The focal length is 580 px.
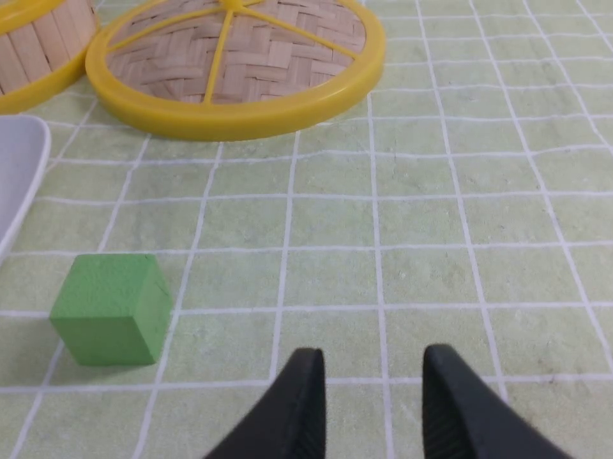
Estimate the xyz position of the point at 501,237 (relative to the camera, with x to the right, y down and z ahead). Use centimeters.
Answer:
(10.4, 0.4, 30.3)

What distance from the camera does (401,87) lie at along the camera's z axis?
426 millimetres

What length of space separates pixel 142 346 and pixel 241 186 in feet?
0.417

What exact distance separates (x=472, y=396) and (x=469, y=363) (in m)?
0.167

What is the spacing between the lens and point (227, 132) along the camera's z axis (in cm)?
38.1

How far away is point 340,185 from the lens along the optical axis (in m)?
0.344

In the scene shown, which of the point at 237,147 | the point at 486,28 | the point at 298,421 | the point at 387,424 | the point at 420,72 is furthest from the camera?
the point at 486,28

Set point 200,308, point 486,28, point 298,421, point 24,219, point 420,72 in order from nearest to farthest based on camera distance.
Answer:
point 298,421, point 200,308, point 24,219, point 420,72, point 486,28

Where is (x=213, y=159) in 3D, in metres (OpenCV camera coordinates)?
(-0.058, -0.044, 0.370)

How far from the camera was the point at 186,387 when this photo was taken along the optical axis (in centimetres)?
25.0

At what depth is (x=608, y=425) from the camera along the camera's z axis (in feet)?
0.726

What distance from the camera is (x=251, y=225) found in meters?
0.322

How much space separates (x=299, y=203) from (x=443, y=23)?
0.863ft

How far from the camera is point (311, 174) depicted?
35.3 centimetres

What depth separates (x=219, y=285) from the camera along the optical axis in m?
0.291

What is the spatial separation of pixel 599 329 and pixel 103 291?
0.715ft

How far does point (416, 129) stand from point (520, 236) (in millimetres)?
115

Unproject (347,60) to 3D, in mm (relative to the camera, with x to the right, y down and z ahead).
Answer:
(30, -122, 420)

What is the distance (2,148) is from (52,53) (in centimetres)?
10.1

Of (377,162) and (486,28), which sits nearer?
(377,162)

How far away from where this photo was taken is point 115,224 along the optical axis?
330 millimetres

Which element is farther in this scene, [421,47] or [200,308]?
[421,47]

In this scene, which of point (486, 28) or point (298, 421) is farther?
point (486, 28)
